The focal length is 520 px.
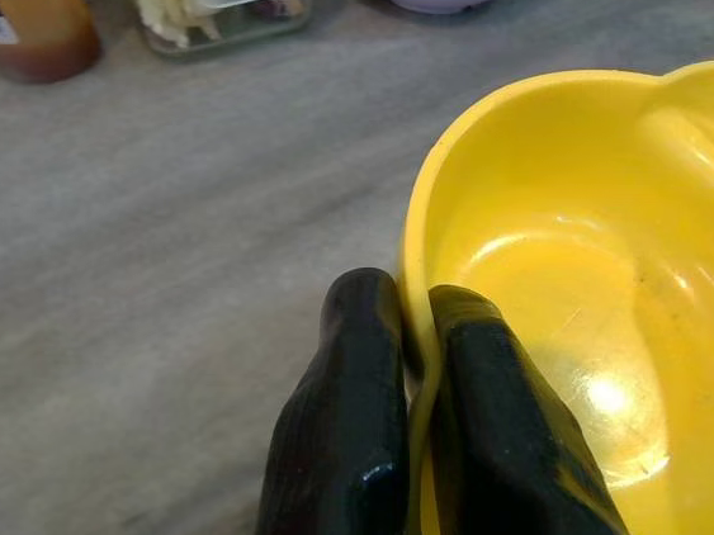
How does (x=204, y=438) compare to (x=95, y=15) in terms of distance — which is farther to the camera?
(x=95, y=15)

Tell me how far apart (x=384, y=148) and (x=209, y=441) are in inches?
5.38

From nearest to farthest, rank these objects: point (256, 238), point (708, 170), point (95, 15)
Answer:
point (708, 170), point (256, 238), point (95, 15)

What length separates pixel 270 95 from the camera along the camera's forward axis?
0.24 m

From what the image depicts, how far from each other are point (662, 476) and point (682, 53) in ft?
0.77

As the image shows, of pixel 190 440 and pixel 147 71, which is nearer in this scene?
pixel 190 440

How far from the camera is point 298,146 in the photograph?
224 mm

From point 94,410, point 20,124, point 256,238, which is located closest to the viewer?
point 94,410

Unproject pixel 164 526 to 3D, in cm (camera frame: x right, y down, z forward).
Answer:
(-5.1, 6.8, 13.6)

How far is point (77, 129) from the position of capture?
231mm

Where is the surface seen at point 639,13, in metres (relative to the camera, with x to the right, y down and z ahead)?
(0.163, -0.146, 0.287)

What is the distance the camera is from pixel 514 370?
6.5cm

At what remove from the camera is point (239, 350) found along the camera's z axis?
166mm

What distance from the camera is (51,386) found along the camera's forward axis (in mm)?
160

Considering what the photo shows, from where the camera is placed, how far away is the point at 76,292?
18.1cm

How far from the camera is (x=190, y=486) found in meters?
0.14

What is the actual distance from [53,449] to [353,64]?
0.21m

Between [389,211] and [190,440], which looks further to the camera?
[389,211]

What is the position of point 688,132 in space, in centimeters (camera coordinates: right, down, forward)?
(8.8, -3.6, 13.3)

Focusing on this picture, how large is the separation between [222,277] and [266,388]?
0.05 m

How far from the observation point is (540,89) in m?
0.11

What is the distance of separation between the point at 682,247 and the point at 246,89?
19.7cm
